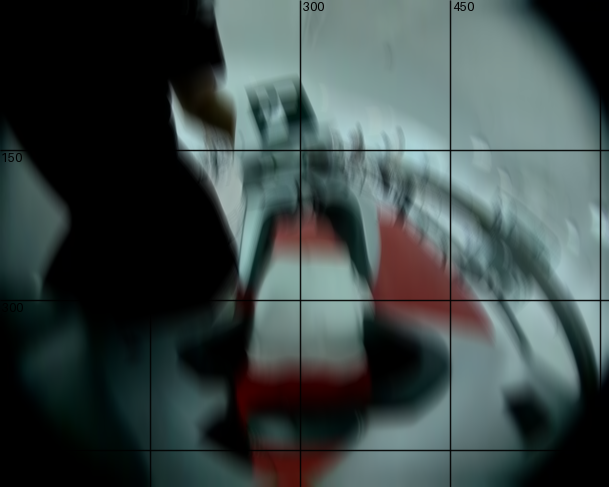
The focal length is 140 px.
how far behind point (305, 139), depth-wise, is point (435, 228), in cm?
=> 55.7 cm
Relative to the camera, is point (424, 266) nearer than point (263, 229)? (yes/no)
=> No
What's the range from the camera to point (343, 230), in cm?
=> 17.2 cm
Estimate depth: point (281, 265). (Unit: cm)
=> 13.1 cm
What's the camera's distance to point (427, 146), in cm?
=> 389.1 cm
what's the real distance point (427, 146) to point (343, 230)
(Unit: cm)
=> 682.7 cm
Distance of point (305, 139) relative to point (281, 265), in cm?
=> 11.4 cm
